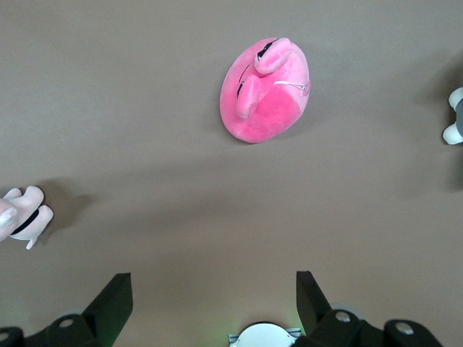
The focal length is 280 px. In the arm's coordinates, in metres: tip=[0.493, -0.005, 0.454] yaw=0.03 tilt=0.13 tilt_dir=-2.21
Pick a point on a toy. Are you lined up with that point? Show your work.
Toy: pixel (265, 88)
Where the gripper would land: (242, 156)
Gap right in the picture ~ 0.043 m
Gap up in the picture ~ 0.131 m
Picture right, in the arm's axes = (cos(yaw), sin(yaw)) = (cos(0.03), sin(0.03)) = (1.000, 0.030)
Picture up, in the arm's axes = (-sin(yaw), cos(yaw)) = (-0.030, 1.000)
Move = gap right * picture right + gap up * picture up = 0.043 * (1.000, 0.030) + 0.131 * (-0.030, 1.000) = (0.039, 0.132) m
New position = tip + move = (0.493, -0.005) + (0.039, 0.132) = (0.532, 0.127) m
Distance to move = sqrt(0.039**2 + 0.132**2) = 0.138 m
Lined up (within 0.02 m)? 0.138 >= 0.02, so no
